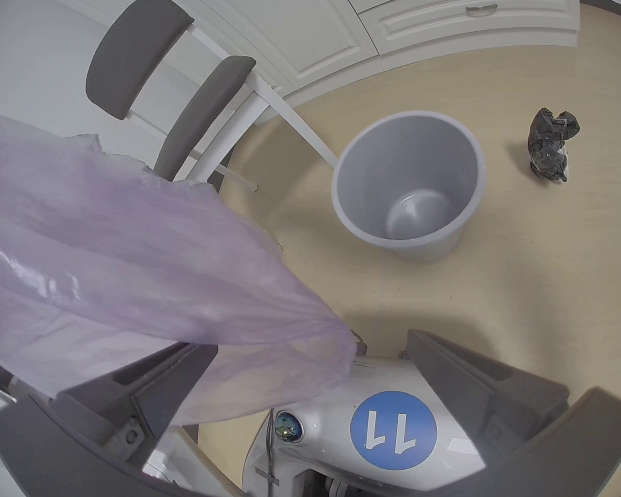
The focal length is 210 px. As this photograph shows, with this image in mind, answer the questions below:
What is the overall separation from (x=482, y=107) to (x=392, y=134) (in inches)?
15.40

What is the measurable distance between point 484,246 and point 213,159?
0.591 m

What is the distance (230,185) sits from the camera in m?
1.087

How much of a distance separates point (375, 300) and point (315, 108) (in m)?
0.837

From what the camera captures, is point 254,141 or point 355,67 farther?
point 254,141

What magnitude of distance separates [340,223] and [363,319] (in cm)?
27.1

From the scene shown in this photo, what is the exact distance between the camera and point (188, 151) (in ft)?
1.036

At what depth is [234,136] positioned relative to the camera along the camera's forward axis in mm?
347

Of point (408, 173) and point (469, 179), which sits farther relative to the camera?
point (408, 173)

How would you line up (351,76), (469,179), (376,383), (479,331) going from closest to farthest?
(376,383)
(469,179)
(479,331)
(351,76)

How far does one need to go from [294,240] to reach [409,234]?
0.364 m

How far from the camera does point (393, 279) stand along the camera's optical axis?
46.6 cm

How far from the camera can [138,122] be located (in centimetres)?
48.6

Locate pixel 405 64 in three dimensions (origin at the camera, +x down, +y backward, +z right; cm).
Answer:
(-69.5, -56.6, 36.8)

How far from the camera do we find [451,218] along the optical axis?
1.328 ft

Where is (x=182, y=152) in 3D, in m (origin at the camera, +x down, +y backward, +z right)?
(-0.172, -0.313, -0.235)

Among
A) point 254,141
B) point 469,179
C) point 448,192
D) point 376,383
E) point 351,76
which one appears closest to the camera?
point 376,383

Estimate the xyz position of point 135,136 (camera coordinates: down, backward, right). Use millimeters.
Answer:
(-537, -729, -871)

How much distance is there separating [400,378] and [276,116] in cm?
121.5

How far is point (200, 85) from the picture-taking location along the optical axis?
0.767 metres

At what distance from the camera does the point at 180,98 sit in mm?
795

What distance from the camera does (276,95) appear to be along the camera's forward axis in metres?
0.319

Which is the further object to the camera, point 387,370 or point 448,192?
point 448,192
